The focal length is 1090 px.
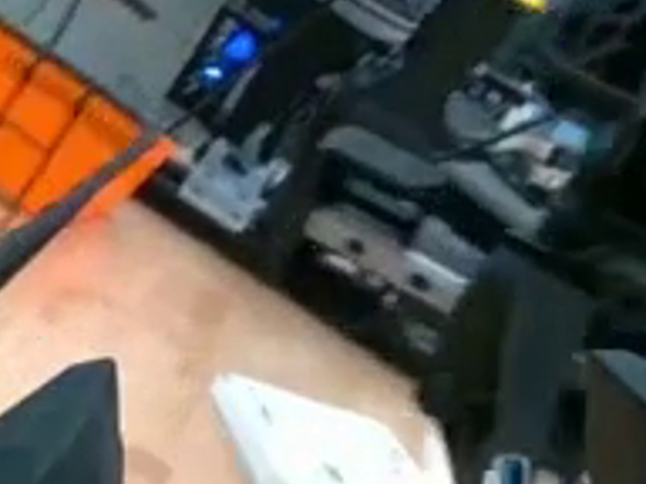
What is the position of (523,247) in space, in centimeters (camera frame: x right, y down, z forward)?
(5.1, 0.1, 28.5)

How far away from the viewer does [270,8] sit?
50.68 inches

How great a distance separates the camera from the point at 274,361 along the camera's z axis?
630mm

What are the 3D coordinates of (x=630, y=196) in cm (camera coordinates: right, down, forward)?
(7.8, -1.2, 28.5)

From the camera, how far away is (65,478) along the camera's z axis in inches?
3.31

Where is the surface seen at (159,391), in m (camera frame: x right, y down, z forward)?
(-0.078, 0.070, 0.514)

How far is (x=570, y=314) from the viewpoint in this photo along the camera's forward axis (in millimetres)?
270

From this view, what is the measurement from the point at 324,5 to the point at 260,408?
29.84 inches

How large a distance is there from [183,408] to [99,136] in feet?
0.724

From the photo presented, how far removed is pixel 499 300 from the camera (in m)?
0.272

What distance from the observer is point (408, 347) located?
74.1 cm

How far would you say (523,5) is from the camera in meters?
0.644

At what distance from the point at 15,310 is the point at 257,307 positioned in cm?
21.5

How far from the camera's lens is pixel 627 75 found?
385 mm

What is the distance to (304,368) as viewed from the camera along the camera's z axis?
0.649m
